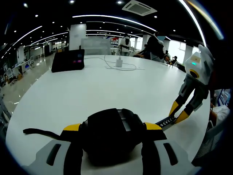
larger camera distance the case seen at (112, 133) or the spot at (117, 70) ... the spot at (117, 70)
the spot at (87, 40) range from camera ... 91.1 cm
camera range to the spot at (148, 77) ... 43.1 cm
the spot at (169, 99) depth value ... 25.8 cm
